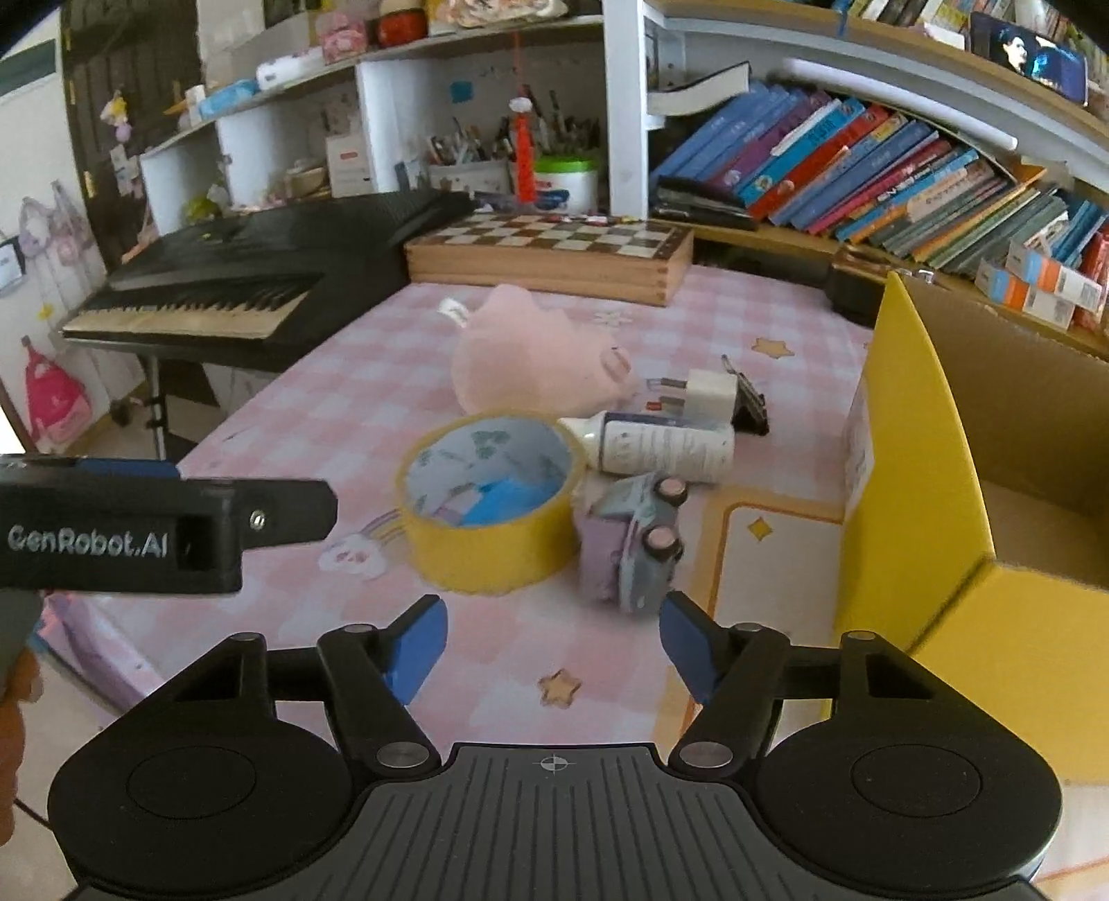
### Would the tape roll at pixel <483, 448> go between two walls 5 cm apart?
nope

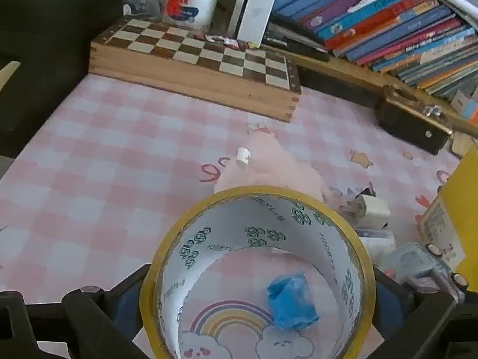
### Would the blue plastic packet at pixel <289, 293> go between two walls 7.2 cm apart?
yep

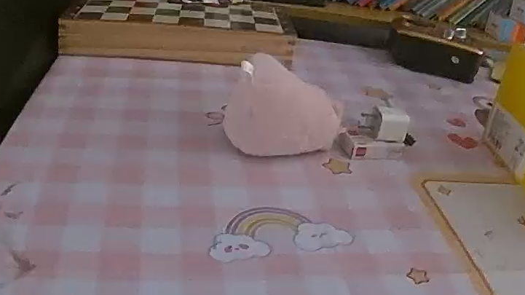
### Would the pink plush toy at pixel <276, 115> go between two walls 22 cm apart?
yep

